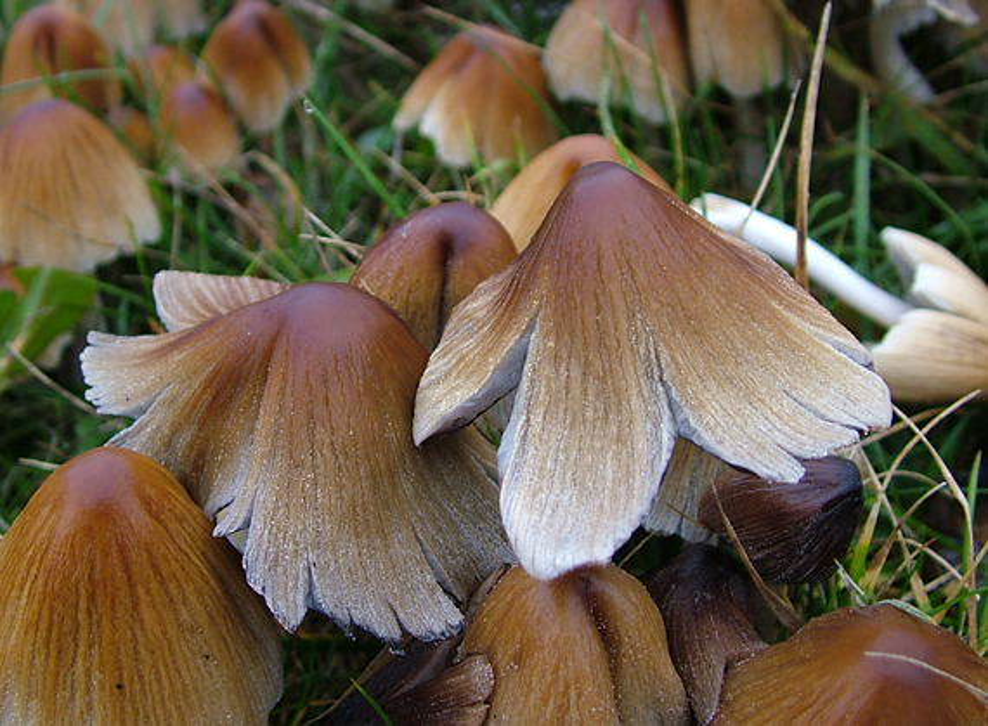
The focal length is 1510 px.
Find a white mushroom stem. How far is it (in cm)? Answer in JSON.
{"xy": [815, 257], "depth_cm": 16.5}
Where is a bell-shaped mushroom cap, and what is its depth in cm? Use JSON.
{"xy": [640, 366], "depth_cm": 11.2}
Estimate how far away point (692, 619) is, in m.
0.124
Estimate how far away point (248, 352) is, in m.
0.121
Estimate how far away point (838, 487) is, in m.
0.122
